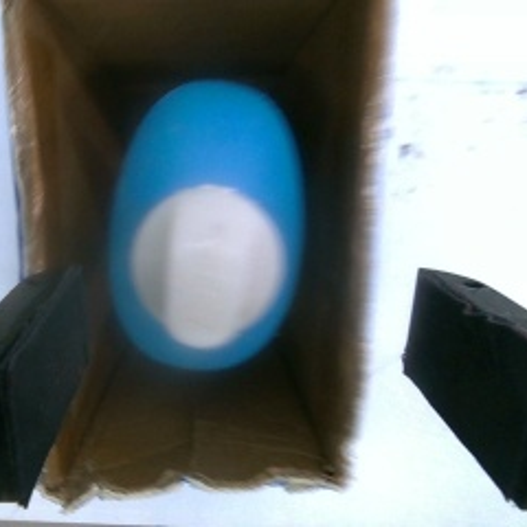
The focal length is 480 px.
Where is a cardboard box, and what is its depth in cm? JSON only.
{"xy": [244, 427], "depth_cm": 17.0}
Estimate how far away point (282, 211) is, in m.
0.12
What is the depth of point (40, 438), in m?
0.08
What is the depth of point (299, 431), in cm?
16.4
